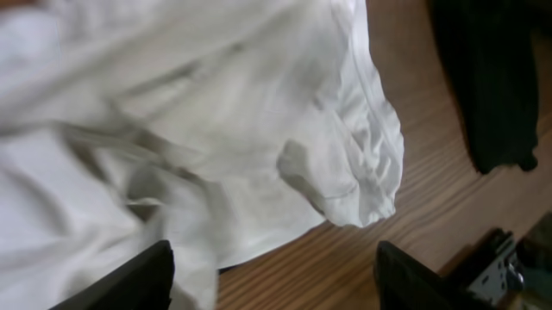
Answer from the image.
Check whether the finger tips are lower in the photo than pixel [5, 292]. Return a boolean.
False
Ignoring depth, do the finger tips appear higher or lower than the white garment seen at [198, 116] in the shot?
Lower
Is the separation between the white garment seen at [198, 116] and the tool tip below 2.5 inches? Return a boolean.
False
